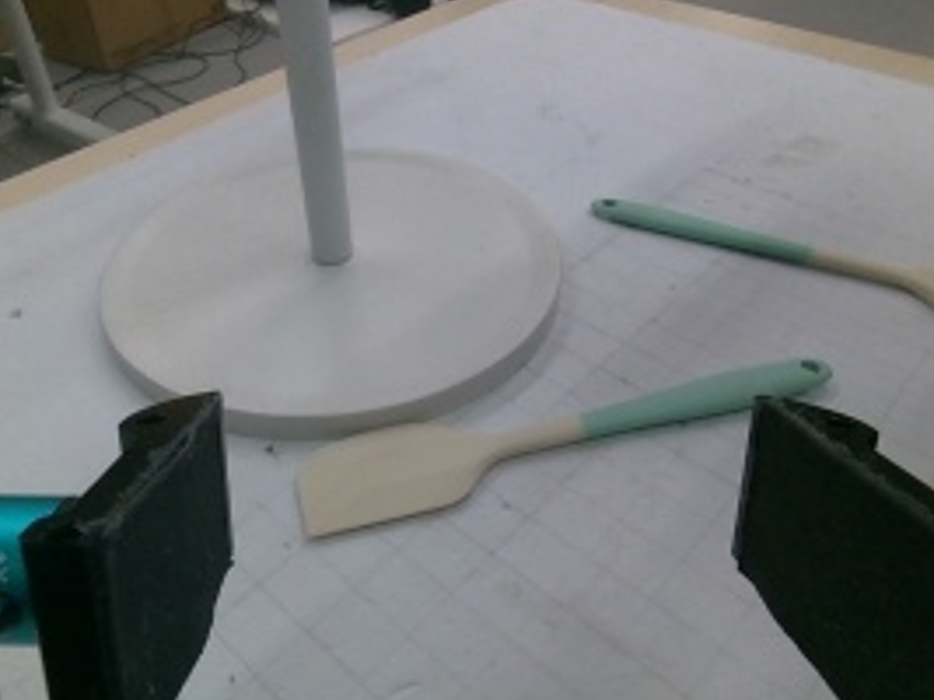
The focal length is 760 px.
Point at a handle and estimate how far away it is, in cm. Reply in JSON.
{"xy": [725, 393], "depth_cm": 28.5}
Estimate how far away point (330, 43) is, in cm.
28.3
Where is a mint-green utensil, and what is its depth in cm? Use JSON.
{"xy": [400, 470], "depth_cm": 26.9}
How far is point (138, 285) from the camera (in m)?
0.34
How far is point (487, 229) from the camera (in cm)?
36.0
